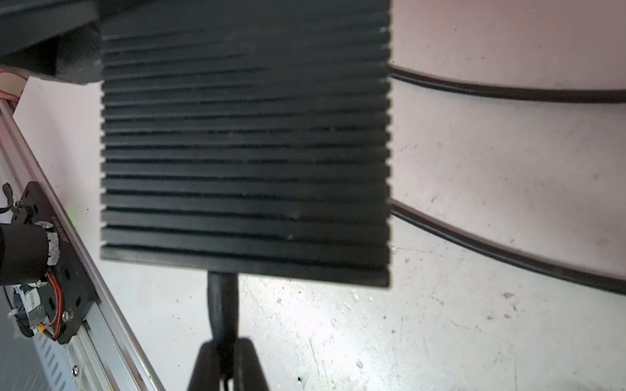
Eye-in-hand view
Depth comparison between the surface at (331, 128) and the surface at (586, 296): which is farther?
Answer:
the surface at (586, 296)
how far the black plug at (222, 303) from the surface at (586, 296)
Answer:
185 millimeters
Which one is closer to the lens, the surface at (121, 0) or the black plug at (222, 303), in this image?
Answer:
the surface at (121, 0)
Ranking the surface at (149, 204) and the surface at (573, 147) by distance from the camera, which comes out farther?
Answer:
the surface at (573, 147)
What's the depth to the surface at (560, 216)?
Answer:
214 millimeters
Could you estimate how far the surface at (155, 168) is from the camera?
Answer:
77 millimeters
